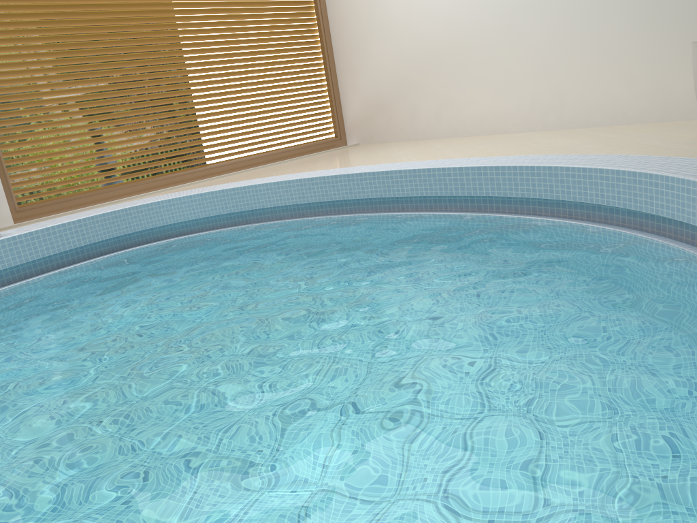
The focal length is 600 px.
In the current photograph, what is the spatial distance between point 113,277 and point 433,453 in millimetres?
3020

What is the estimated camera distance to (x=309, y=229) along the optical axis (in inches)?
176

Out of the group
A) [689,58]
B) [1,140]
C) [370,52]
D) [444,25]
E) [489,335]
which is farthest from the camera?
[370,52]

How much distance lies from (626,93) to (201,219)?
3.95 m

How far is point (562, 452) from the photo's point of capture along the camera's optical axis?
4.83 ft

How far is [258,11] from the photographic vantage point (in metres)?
7.35

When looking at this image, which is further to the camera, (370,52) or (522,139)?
(370,52)

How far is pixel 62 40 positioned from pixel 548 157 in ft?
15.5

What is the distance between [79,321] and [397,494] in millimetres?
2311

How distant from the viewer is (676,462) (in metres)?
1.37

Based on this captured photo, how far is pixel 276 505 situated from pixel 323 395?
1.73 ft

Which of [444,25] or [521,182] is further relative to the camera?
[444,25]

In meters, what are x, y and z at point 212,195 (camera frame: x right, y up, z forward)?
(-1.10, 0.53, 4.91)

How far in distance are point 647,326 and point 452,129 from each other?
5.13m

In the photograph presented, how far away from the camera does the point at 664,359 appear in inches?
71.9

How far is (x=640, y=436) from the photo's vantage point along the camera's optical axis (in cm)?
149

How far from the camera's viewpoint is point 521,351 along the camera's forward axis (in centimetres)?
203

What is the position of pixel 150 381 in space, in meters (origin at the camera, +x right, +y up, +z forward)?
(-0.74, -0.45, 2.26)

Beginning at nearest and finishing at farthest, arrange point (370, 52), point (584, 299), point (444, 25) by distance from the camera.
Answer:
point (584, 299) → point (444, 25) → point (370, 52)

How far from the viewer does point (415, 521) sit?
132 cm

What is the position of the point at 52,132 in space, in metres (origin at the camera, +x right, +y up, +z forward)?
(-2.85, 1.24, 5.81)

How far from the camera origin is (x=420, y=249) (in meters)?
3.47

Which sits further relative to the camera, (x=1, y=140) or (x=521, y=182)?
(x=1, y=140)
